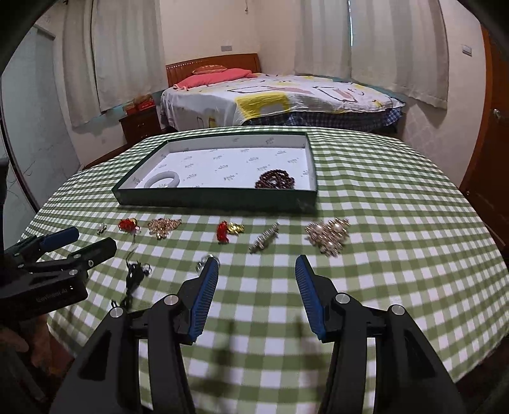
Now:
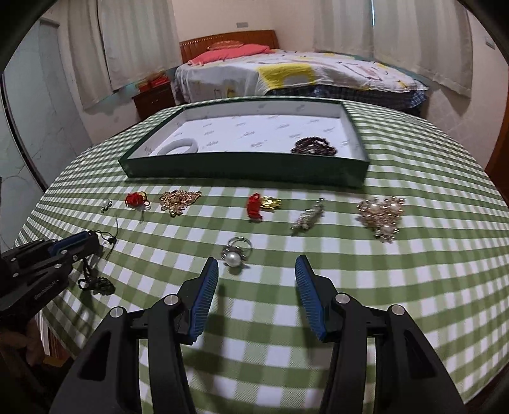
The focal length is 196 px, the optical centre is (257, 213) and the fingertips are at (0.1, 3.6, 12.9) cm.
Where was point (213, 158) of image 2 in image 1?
[192, 192]
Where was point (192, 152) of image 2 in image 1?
[175, 185]
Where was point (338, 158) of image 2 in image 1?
[292, 190]
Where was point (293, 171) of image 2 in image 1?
[255, 202]
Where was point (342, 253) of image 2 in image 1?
[291, 266]
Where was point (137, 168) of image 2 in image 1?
[128, 197]
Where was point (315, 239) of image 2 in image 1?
[269, 256]
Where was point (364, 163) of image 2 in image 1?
[313, 193]
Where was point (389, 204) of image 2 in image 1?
[333, 224]
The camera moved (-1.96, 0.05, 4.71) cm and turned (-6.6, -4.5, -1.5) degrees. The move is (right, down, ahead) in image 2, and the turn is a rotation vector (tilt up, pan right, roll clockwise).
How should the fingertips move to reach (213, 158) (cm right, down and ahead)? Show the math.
Match in image 1: (192, 192)
Lens distortion: too large to triangulate
Depth by eye ≈ 19.6 cm
Right of the camera ≈ -4.6 cm
Down from the camera ≈ -5.7 cm
Offset = (right, down, depth) − fingertips = (-4.6, -5.7, 19.6) − (0.1, 3.6, 12.9) = (-4.7, -9.3, 6.7) cm
Would the fingertips close on that exact spot? no
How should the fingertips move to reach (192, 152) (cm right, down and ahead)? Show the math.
Match in image 1: (175, 185)
Lens distortion: small
Corrected for the turn = (175, 185) rotated by (6.6, 4.5, 1.5) degrees = (192, 161)
Parallax in y = 161 − 152 = 9 px, too small to triangulate
Depth by eye ≈ 26.6 cm
Right of the camera ≈ -9.5 cm
Down from the camera ≈ -9.0 cm
Offset = (right, down, depth) − fingertips = (-9.5, -9.0, 26.6) − (0.1, 3.6, 12.9) = (-9.6, -12.6, 13.7) cm
Would the fingertips close on that exact spot? no
